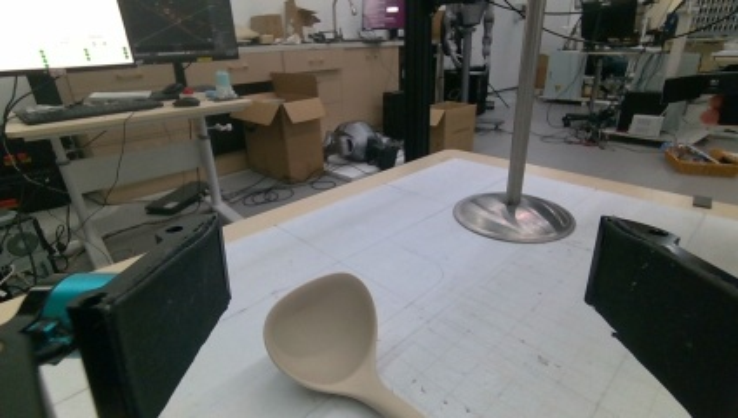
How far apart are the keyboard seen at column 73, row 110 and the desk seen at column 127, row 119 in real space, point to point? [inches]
9 in
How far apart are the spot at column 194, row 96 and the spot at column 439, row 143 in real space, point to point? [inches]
67 in
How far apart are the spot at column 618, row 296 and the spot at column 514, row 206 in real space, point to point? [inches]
17 in
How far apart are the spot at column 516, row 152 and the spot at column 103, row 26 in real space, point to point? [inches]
61 in
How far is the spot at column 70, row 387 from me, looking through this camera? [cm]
26 cm
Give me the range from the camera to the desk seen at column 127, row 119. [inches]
52 in
